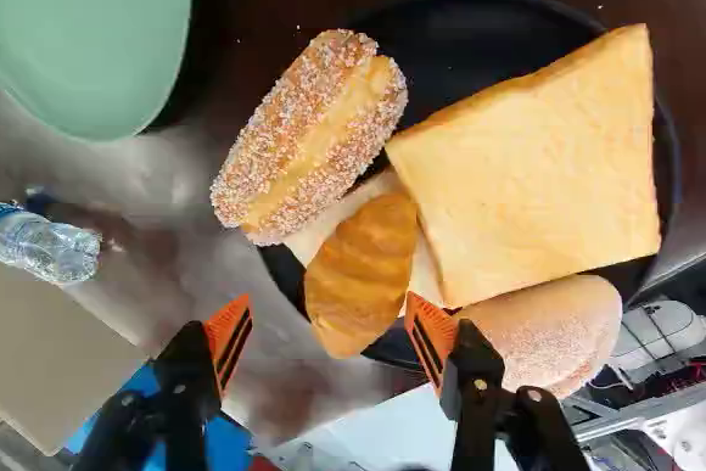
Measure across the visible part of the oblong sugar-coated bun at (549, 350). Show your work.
True size ≈ 6.5 cm
Edge pixels: (532, 288), (563, 397)
Size in pixels = √((563 - 532)² + (397 - 288)²) = 113 px
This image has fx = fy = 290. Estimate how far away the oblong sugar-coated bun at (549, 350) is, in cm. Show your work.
Distance from the camera = focal length × true size / size in pixels = 290 × 6.5 / 113 = 16.7 cm
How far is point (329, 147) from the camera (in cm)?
13.9
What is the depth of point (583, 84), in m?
0.121
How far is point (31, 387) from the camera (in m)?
0.543
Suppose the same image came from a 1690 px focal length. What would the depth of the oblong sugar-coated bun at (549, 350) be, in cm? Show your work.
Distance from the camera = focal length × true size / size in pixels = 1690 × 6.5 / 113 = 97.2 cm
